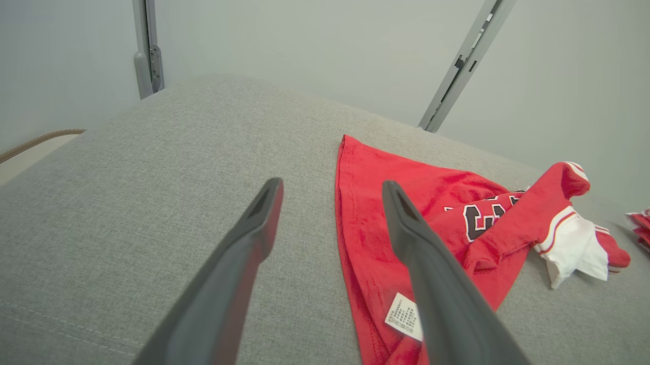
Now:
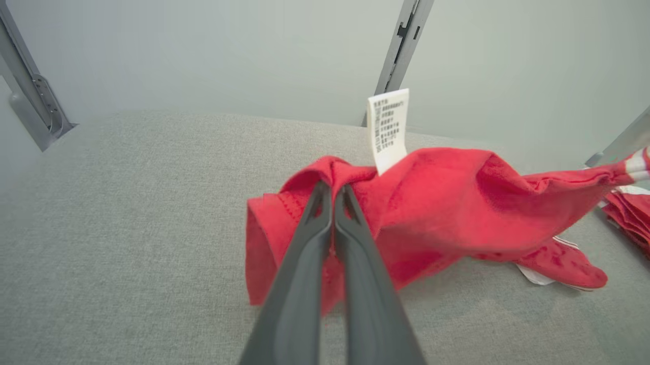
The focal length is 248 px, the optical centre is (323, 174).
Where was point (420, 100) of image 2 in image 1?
[466, 127]
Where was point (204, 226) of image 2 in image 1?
[298, 143]
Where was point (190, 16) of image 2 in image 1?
[288, 21]
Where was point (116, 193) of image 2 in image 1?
[235, 111]
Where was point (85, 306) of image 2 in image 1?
[216, 162]
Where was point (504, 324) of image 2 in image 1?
[529, 270]
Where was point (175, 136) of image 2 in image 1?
[274, 92]
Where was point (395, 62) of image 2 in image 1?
[449, 88]
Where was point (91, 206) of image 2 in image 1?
[218, 114]
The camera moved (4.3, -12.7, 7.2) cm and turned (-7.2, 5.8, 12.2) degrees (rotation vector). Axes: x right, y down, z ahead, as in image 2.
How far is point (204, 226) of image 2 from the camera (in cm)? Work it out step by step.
In image 1: (298, 143)
Lens distortion: small
With the camera's turn undone = (298, 143) rotated by (7.2, -5.8, -12.2) degrees = (262, 119)
Disparity in y = 119 − 226 = -107 px
Pixels from centre = 119 − 174 = -55 px
Depth = (focal length × move down − pixels from centre × move ahead) ÷ disparity = (248 × (-12.7) − (-55) × 7.2) ÷ (-107) = (-3149.6 − (-396)) ÷ (-107) = -2753.6 ÷ (-107) = 25.7 cm
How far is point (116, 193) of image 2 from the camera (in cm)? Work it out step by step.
In image 1: (235, 111)
Lens distortion: small
With the camera's turn undone = (235, 111) rotated by (7.2, -5.8, -12.2) degrees = (186, 98)
Disparity in y = 98 − 193 = -95 px
Pixels from centre = 98 − 174 = -76 px
Depth = (focal length × move down − pixels from centre × move ahead) ÷ disparity = (248 × (-12.7) − (-76) × 7.2) ÷ (-95) = (-3149.6 − (-547.2)) ÷ (-95) = -2602.4 ÷ (-95) = 27.4 cm
